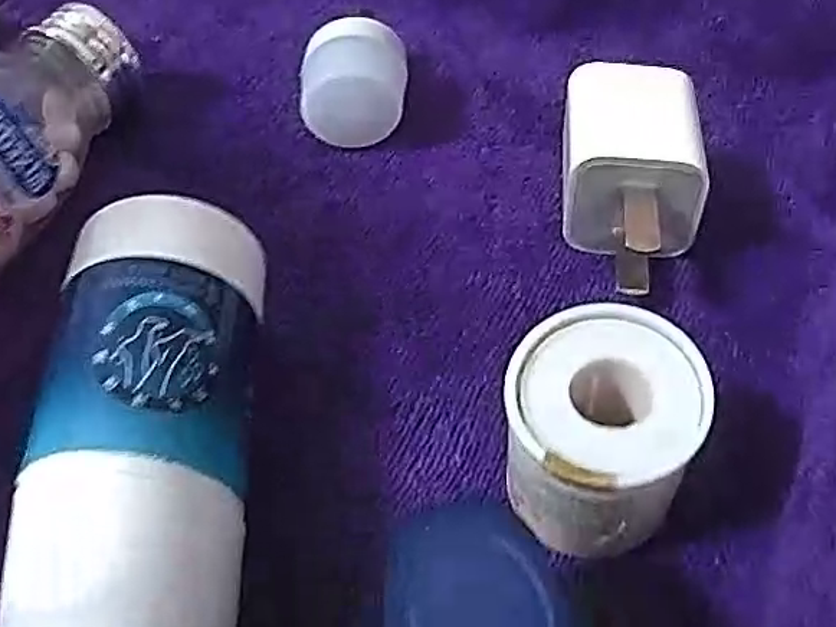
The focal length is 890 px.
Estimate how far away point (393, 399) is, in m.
0.159
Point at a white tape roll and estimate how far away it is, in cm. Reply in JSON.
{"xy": [609, 391], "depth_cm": 12.8}
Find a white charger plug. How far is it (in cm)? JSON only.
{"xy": [633, 120], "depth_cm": 15.7}
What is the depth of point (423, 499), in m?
0.148
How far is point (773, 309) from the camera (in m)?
0.167
